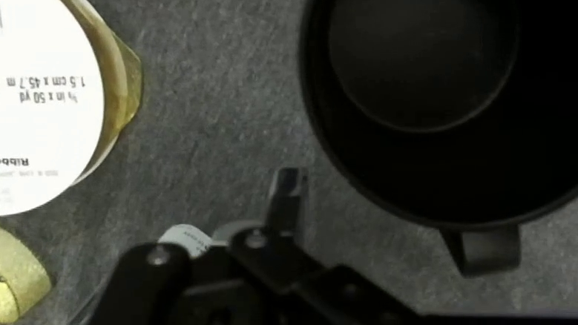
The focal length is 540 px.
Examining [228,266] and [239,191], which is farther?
[239,191]

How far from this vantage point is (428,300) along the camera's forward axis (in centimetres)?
25.8

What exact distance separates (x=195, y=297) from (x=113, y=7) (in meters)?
0.159

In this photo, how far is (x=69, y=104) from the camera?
0.218 metres

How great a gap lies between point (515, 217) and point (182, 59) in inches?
6.20

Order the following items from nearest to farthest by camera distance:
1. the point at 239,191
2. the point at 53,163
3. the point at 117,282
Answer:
the point at 117,282 → the point at 53,163 → the point at 239,191

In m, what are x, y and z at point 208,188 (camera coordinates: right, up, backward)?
(-0.035, -0.012, -0.251)

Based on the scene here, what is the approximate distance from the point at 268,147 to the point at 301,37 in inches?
5.12

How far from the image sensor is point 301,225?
135mm

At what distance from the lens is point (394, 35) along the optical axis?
18.4 centimetres

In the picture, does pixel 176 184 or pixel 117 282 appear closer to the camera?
pixel 117 282

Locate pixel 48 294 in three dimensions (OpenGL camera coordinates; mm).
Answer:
(-108, -59, -268)

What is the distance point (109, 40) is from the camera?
22.7 cm

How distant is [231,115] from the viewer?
24.0 cm

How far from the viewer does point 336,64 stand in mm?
187

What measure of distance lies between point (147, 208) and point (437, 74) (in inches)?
5.65

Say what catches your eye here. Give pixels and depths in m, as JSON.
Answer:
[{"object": "cup", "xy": [423, 39], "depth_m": 0.184}]

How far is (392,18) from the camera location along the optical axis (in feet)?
0.599
